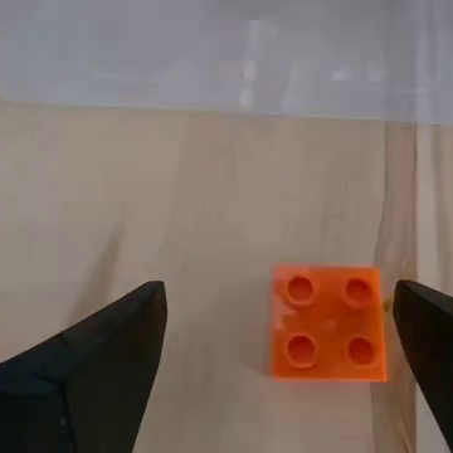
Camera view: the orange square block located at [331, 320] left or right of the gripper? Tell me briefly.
To reach the orange square block located at [331, 320], the hand has to go right.
